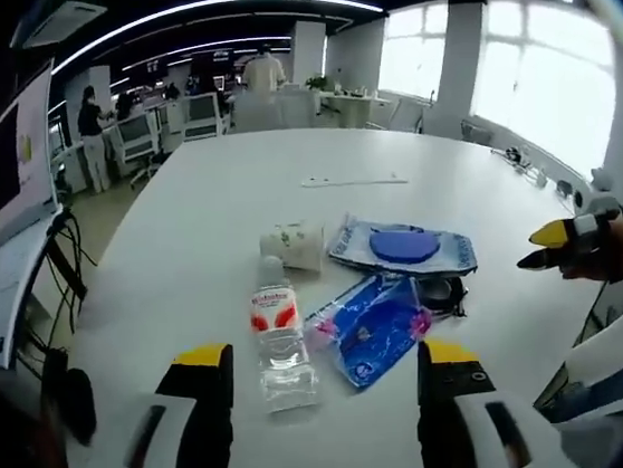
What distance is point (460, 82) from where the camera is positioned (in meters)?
2.048

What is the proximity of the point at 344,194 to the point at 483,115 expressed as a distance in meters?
2.747

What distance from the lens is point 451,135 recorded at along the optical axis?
4.536 feet

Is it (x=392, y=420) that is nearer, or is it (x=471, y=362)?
(x=471, y=362)

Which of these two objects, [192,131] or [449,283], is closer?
[449,283]

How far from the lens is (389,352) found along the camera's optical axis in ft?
0.739

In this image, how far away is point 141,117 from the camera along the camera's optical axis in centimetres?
183.5

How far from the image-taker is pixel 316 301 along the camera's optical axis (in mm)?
289

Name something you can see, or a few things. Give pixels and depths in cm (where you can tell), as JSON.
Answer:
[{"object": "paper cup", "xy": [291, 245], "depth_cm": 29.9}, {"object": "clear plastic bottle", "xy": [278, 336]}, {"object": "white table", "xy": [207, 200], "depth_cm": 48.5}, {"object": "black cable", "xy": [443, 293]}, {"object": "blue snack bag", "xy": [366, 325], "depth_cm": 24.3}, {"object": "blue-lidded wipes pack", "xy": [404, 247], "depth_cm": 32.4}]

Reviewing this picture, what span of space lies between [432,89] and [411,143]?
271.2 cm

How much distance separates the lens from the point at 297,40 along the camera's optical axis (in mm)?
4198

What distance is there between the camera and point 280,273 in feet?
0.916

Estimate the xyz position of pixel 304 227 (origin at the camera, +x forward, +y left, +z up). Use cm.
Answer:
(30.5, 0.9, 0.9)

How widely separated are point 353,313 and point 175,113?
5.044 m

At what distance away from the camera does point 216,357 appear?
0.085 m

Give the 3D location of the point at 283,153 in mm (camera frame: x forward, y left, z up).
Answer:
(725, 93, 258)

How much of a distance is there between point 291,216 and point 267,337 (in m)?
0.274

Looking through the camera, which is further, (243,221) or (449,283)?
(243,221)
